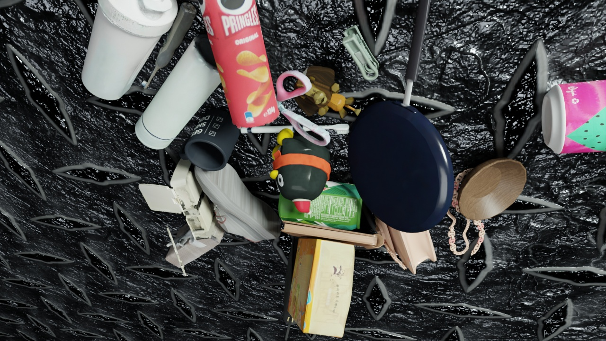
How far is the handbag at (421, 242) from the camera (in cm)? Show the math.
Opposite edges: (375, 220), (472, 168)
Real size ~ 19.8 cm
Size in pixels = sqrt((472 - 375)**2 + (220 - 168)**2) = 110 px
Focal length ~ 430 px
Depth = focal length * real size / size in pixels = 430 * 19.8 / 110 = 77.4 cm
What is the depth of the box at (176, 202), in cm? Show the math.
Opposite edges: (145, 183), (186, 275)
Real size ~ 18.1 cm
Size in pixels = sqrt((186 - 145)**2 + (275 - 183)**2) = 101 px
Depth = focal length * real size / size in pixels = 430 * 18.1 / 101 = 77.1 cm
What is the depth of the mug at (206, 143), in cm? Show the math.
Opposite edges: (227, 111), (196, 166)
Real size ~ 10.6 cm
Size in pixels = sqrt((227 - 196)**2 + (166 - 111)**2) = 63 px
Depth = focal length * real size / size in pixels = 430 * 10.6 / 63 = 72.3 cm
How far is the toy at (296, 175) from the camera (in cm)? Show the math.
Opposite edges: (325, 146), (295, 207)
Real size ~ 11.1 cm
Size in pixels = sqrt((325 - 295)**2 + (207 - 146)**2) = 68 px
Depth = focal length * real size / size in pixels = 430 * 11.1 / 68 = 70.2 cm
